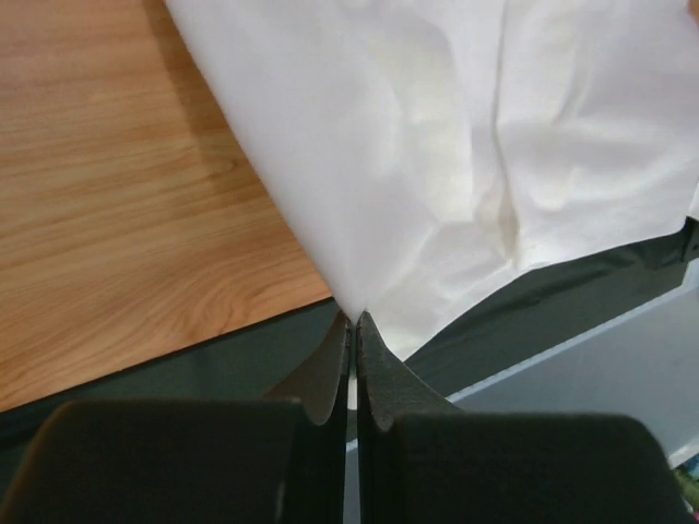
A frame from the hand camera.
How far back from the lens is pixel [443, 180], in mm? 186mm
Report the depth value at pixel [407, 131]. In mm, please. 173mm
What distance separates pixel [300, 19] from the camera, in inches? 5.7in
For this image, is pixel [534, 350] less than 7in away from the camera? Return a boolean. False
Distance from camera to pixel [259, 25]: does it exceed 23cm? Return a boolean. False
